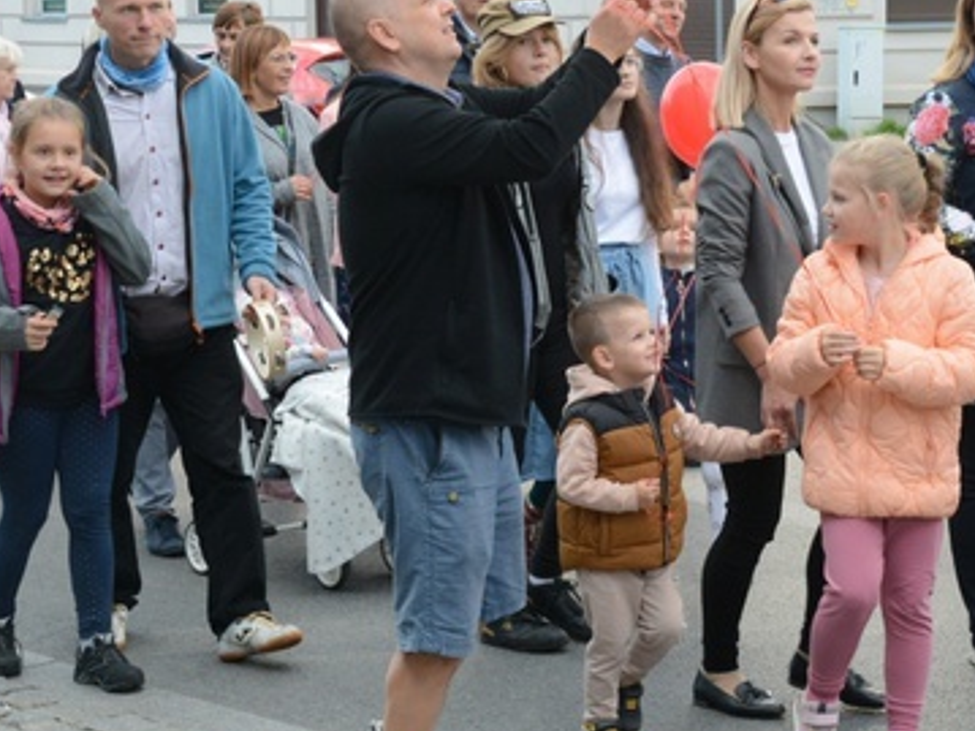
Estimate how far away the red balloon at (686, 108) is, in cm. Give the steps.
Endpoints: (701, 61), (689, 168)
Actual size ≈ 38.3 cm
Size in pixels = √((701 - 689)² + (168 - 61)²) = 108 px
Focal length ≈ 2220 px
Depth = focal length · actual size / size in pixels = 2220 · 38.3 / 108 = 787.3 cm
